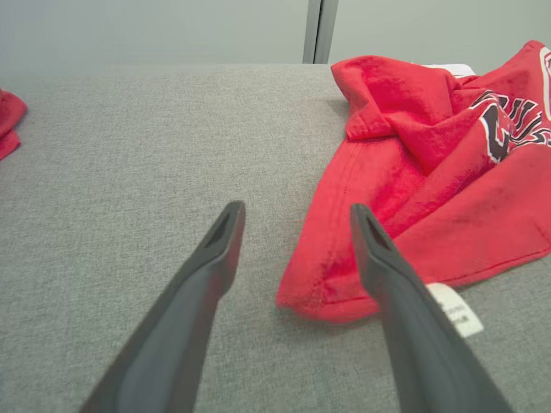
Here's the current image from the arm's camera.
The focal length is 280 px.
The spot at [90, 89] is how far from the camera?
=> 12.0 in
How far back from the lens is the spot at [499, 272]?
=> 6.9 in
I want to know how far the spot at [426, 261] is from the camera.
=> 6.3 in
Estimate depth: the spot at [244, 304].
=> 6.2 in
Is the spot at [62, 183] further back in the scene than the spot at [217, 93]? (yes/no)
=> no
